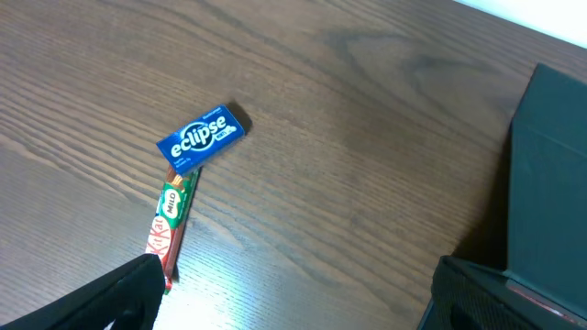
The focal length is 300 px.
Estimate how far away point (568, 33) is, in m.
0.340
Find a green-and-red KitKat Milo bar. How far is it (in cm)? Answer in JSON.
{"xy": [178, 189], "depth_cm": 29.7}
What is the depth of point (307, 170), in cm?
31.9
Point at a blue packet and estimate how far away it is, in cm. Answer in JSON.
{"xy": [211, 133], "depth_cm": 29.4}
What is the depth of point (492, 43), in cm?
33.8
